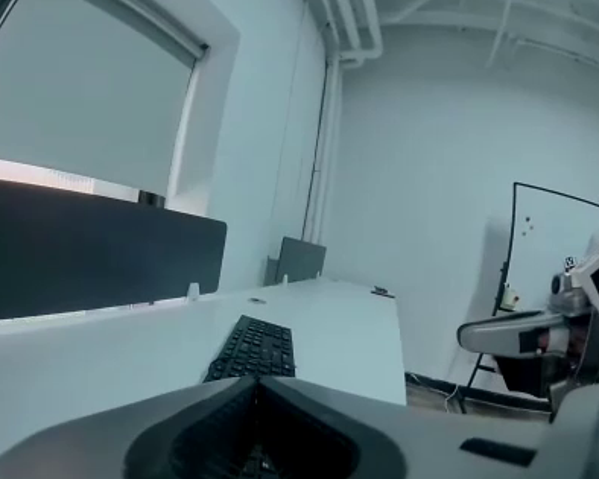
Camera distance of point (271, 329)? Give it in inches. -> 18.9in.
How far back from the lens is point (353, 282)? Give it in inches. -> 74.2in.
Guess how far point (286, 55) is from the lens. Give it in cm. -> 110.5cm.
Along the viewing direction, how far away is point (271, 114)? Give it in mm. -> 1030mm.
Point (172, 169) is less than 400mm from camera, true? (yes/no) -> No.
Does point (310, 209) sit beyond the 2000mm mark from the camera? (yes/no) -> No.
